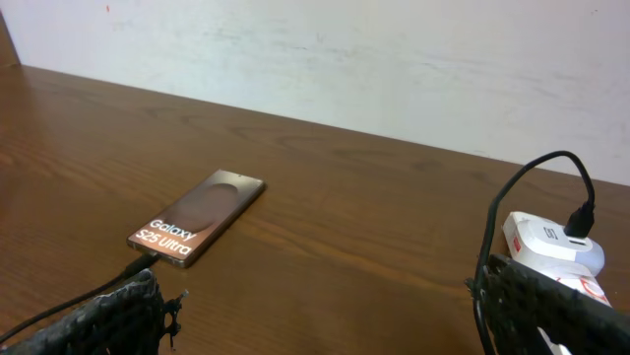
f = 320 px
Range to the black plug at [581, 222]?
Roughly 0.290 meters.
Check whether the phone at [178, 235] lies right of the TCP.
No
Estimate the distance between the camera and the phone at [178, 235].
The camera is 0.333 meters from the phone at [178, 235].
By how much, and which way, is the black plug at [581, 222] off to the side of the gripper?
From here, 0.245 meters to the right.
